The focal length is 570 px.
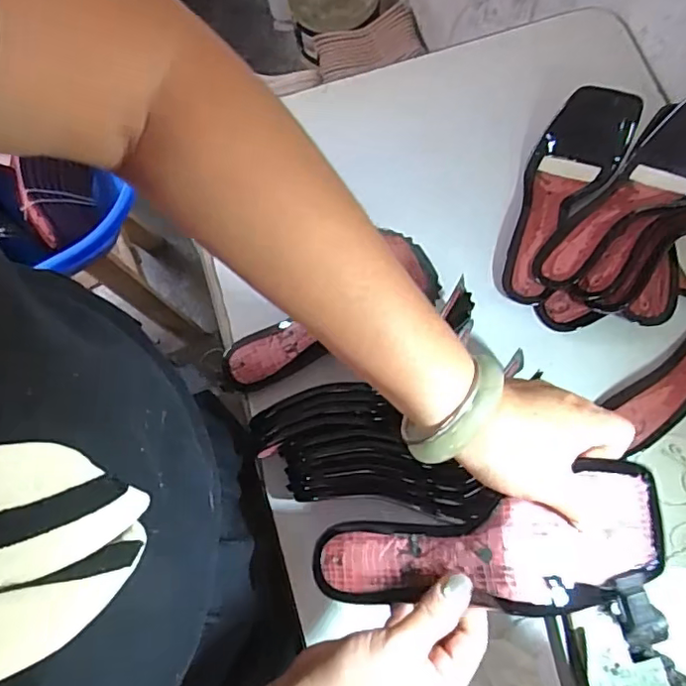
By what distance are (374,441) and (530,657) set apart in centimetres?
22.0

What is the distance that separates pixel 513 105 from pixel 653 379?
1.078 feet

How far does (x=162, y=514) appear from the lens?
279 millimetres

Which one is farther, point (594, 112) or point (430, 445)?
point (594, 112)

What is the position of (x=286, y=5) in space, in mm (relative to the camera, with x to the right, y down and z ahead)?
(-148, -889, 1502)

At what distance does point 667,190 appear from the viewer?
1.793 feet

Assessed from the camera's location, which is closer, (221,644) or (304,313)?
(304,313)

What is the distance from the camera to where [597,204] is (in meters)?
0.567

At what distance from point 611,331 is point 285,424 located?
1.076ft

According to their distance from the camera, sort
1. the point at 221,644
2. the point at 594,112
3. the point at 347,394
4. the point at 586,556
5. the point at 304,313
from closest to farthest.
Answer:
the point at 304,313, the point at 586,556, the point at 221,644, the point at 347,394, the point at 594,112

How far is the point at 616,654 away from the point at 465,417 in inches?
6.50

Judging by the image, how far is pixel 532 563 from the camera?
0.324m

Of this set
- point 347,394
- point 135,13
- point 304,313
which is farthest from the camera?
point 347,394

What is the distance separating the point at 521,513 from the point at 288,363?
27.2cm

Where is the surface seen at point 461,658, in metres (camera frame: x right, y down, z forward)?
(0.069, 0.184, 0.332)

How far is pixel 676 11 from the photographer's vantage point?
576mm

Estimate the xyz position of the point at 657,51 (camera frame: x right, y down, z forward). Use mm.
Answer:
(341, -317, 619)

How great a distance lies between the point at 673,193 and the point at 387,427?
35.4 cm

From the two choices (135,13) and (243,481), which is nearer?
(135,13)

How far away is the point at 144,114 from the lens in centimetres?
23.5

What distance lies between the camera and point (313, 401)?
0.503 metres

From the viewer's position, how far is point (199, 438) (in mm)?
353

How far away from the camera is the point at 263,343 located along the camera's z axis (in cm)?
54.6
